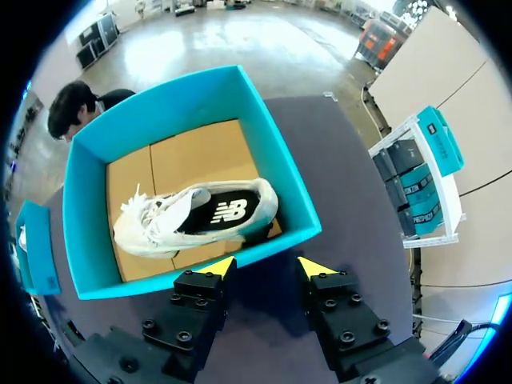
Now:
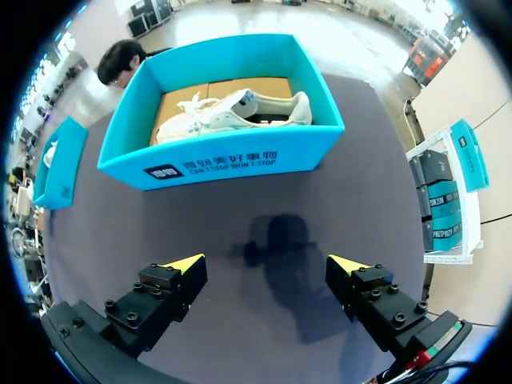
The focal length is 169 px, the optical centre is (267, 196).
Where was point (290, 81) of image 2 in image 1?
[242, 125]
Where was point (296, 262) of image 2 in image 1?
[288, 322]
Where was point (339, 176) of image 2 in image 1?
hidden
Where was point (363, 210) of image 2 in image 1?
[343, 257]
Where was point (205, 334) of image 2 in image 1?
out of view
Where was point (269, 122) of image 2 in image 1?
[228, 206]
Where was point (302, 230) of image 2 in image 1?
[287, 296]
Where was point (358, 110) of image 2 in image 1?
[323, 140]
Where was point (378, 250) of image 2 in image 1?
[362, 285]
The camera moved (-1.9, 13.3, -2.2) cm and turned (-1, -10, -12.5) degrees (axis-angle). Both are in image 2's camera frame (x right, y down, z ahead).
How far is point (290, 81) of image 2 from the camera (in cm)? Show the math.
Match in image 1: (242, 125)
Lens distortion: too large to triangulate
Estimated depth ≈ 34.6 cm
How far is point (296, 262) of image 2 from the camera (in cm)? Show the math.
Match in image 1: (288, 322)
Lens distortion: too large to triangulate
Estimated depth ≈ 28.2 cm
